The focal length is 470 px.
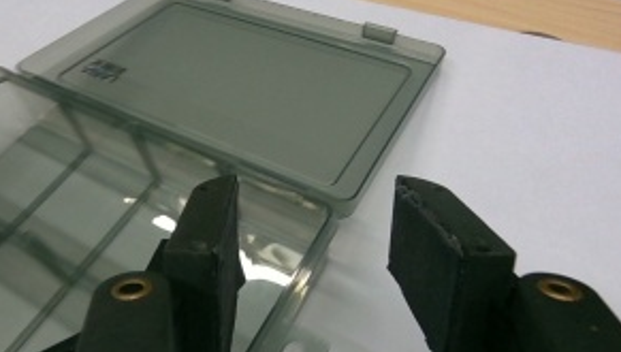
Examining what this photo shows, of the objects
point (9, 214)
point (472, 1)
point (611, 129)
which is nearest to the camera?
point (9, 214)

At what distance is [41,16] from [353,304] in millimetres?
303

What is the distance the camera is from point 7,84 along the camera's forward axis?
0.229m

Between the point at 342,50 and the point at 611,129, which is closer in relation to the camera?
the point at 611,129

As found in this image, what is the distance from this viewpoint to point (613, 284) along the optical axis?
19.4 centimetres

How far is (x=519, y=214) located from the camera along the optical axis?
0.702ft

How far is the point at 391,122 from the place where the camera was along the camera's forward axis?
248mm

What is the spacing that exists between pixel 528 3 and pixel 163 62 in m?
0.260

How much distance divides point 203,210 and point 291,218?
128 mm

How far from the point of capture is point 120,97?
9.98 inches

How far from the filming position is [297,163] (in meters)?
0.233

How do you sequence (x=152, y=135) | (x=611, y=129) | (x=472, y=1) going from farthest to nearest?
(x=472, y=1)
(x=611, y=129)
(x=152, y=135)

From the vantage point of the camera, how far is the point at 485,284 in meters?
0.074

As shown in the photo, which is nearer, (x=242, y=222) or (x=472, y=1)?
(x=242, y=222)

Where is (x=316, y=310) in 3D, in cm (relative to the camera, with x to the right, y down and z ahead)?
(0.2, 5.5, 18.9)

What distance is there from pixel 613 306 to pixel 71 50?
12.78 inches

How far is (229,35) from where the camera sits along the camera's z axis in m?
0.296

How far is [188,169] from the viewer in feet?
0.685

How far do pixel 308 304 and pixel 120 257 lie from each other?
8.8 cm

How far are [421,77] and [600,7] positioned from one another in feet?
0.556

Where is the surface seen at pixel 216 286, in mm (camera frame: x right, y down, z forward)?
(-15, 18, 73)

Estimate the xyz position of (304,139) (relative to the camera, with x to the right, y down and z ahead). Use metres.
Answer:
(-0.004, -0.019, 0.242)
